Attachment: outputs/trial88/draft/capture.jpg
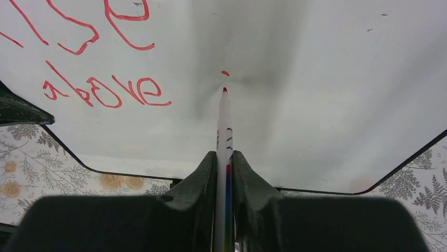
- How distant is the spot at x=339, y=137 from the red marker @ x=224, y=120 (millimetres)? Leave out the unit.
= 140
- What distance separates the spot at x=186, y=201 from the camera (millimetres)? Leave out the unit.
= 69
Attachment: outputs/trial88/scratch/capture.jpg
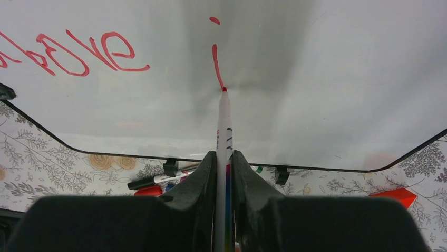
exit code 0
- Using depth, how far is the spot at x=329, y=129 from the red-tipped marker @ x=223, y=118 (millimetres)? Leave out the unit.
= 119
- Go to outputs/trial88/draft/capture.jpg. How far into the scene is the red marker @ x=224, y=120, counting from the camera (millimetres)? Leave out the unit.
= 151
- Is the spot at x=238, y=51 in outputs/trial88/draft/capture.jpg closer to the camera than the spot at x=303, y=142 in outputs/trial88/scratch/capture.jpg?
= yes
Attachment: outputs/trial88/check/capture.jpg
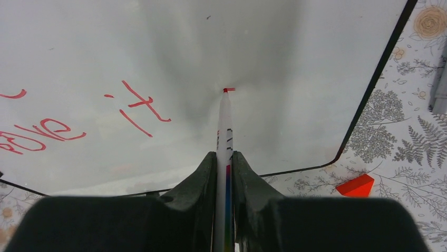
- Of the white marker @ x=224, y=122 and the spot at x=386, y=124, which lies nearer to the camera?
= white marker @ x=224, y=122
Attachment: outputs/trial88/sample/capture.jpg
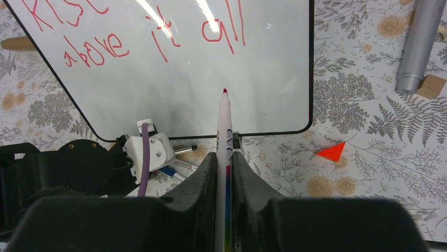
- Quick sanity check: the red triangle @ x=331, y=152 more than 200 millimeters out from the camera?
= yes
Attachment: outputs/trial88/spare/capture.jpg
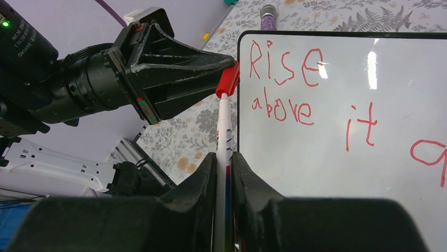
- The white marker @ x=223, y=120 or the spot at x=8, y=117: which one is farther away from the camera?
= spot at x=8, y=117
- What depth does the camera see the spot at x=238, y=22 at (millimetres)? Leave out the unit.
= 804
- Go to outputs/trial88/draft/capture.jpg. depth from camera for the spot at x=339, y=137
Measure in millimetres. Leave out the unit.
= 229
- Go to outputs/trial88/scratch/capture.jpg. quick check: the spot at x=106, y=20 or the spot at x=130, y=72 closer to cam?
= spot at x=106, y=20
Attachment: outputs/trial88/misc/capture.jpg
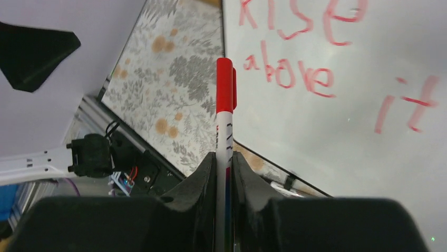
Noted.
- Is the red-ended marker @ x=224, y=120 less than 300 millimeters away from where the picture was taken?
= yes
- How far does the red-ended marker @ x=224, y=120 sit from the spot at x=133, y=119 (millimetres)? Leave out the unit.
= 518
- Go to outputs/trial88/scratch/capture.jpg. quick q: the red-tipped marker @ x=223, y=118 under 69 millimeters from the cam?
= no
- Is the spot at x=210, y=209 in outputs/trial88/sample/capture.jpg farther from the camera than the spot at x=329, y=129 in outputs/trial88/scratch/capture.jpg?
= no
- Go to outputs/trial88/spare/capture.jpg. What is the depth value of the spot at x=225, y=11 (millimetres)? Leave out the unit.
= 954
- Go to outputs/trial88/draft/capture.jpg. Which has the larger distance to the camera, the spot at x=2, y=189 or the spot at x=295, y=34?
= spot at x=2, y=189
